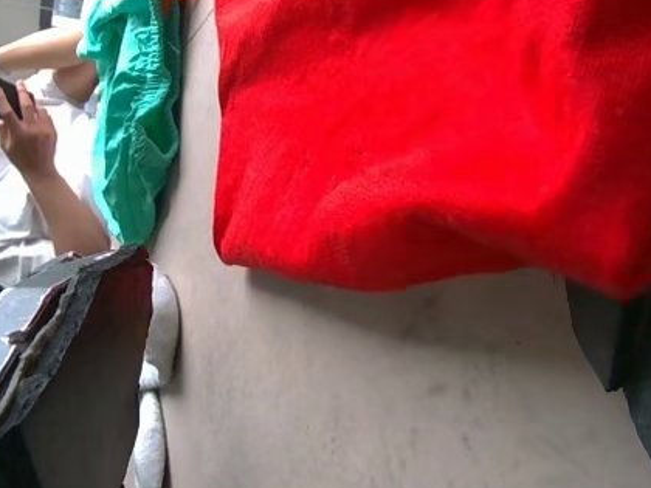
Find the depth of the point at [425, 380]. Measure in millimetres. Approximately 133 millimetres
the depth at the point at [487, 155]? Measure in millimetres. Approximately 89 millimetres
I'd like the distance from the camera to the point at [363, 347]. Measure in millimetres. Approximately 159 millimetres
